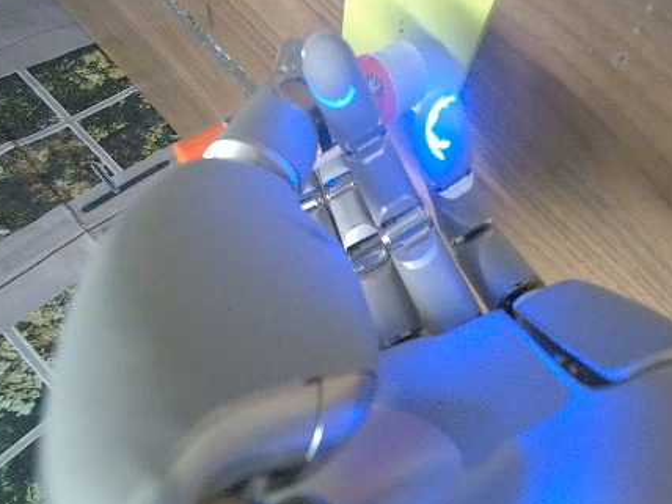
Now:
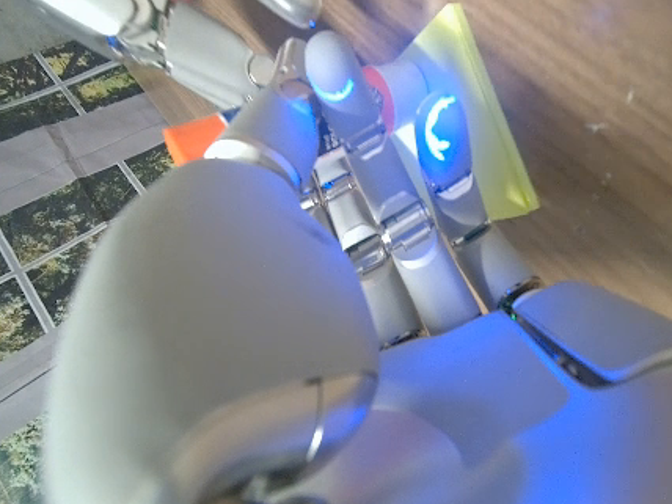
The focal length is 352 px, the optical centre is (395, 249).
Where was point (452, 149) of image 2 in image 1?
moved
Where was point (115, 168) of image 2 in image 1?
[15, 78]
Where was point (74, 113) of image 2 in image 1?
out of view
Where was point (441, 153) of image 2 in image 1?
moved
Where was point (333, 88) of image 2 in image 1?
moved
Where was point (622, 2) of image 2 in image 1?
out of view
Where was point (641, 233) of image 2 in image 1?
out of view
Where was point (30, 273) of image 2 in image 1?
out of view
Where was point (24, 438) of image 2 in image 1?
out of view
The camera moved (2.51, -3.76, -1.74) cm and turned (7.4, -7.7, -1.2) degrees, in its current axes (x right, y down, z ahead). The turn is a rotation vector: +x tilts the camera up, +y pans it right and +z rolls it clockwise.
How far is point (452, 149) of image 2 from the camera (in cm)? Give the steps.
In image 1: it moved, so can't triangulate
Depth ≈ 10.7 cm
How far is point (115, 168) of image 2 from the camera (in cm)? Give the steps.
In image 1: (15, 78)
Lens distortion: small, but non-square pixels can throw off triangulation
Depth ≈ 65.6 cm
